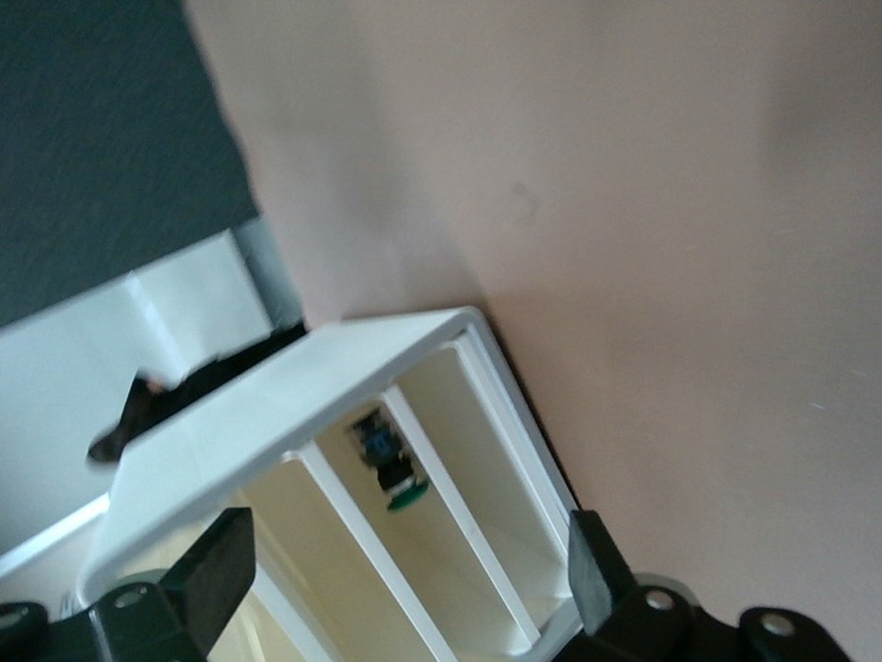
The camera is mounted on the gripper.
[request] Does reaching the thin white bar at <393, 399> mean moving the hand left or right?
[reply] Left, that's it.
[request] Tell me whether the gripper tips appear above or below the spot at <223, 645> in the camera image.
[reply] The gripper tips appear above the spot at <223, 645> in the camera image.
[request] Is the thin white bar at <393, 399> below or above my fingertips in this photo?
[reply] The thin white bar at <393, 399> appears above the fingertips in the photo.
